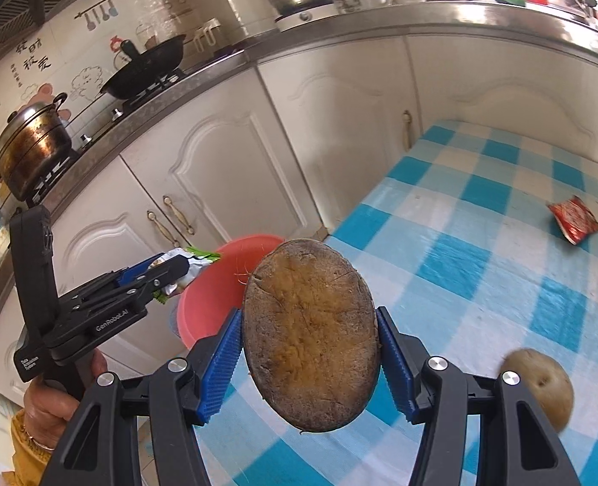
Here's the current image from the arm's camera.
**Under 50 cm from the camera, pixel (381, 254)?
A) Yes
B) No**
A

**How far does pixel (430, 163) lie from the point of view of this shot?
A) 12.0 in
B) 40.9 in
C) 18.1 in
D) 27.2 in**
A

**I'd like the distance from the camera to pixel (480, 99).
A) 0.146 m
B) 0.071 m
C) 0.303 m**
C

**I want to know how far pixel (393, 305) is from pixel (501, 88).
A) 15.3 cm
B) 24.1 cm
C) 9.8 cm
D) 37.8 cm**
D

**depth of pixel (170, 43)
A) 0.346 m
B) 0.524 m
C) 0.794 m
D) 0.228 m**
B

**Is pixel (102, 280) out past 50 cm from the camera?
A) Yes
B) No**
B

